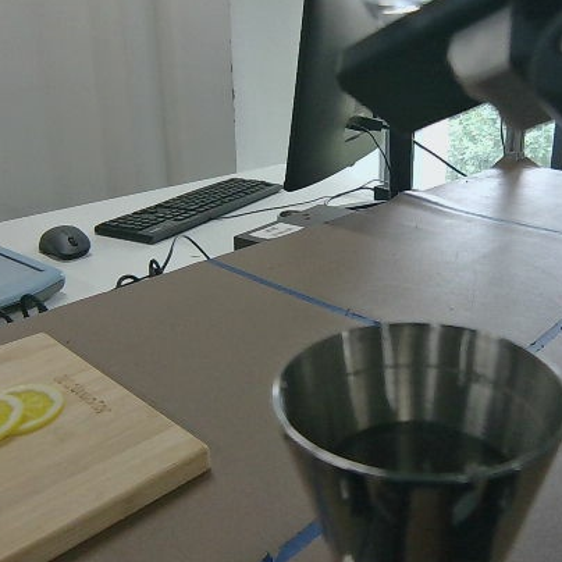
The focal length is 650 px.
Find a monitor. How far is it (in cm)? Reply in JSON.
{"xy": [323, 148], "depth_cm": 103.4}
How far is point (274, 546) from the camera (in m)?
0.359
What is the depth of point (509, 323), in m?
0.634
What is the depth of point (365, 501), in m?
0.111
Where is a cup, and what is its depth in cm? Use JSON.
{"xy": [422, 427], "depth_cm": 15.9}
